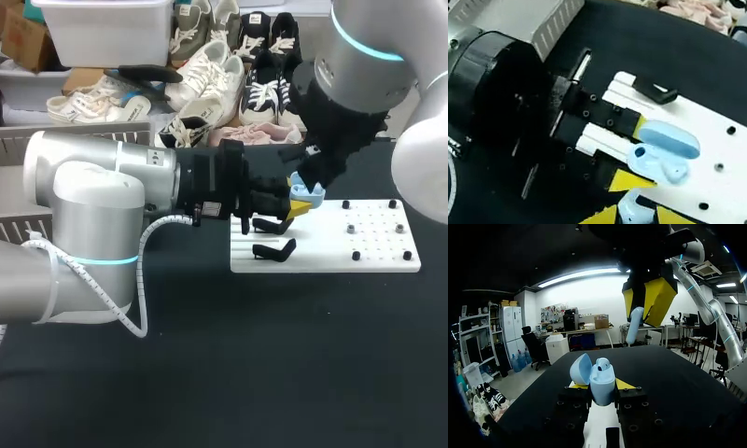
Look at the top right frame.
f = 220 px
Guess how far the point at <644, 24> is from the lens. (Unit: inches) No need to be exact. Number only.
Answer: 15
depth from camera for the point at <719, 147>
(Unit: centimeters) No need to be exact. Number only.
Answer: 28
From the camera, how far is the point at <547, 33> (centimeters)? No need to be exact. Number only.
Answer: 36
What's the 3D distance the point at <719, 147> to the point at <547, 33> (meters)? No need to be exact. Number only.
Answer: 0.34
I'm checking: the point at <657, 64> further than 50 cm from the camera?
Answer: No
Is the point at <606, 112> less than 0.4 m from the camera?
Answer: Yes
